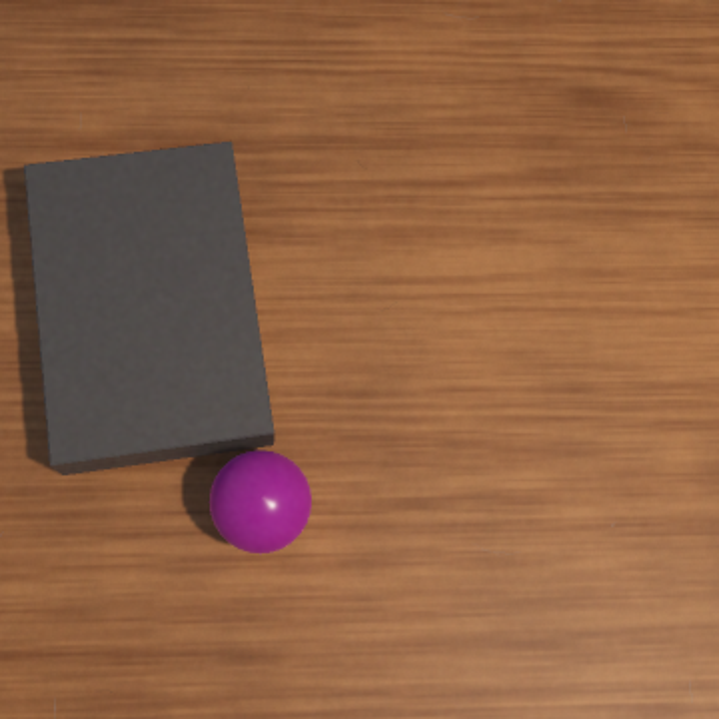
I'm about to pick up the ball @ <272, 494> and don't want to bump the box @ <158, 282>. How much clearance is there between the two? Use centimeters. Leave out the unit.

0.5

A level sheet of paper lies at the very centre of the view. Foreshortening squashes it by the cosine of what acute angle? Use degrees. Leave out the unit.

16

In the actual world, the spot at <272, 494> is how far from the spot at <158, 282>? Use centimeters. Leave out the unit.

10.6

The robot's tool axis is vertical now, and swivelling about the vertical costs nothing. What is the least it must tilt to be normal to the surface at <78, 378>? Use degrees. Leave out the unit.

0

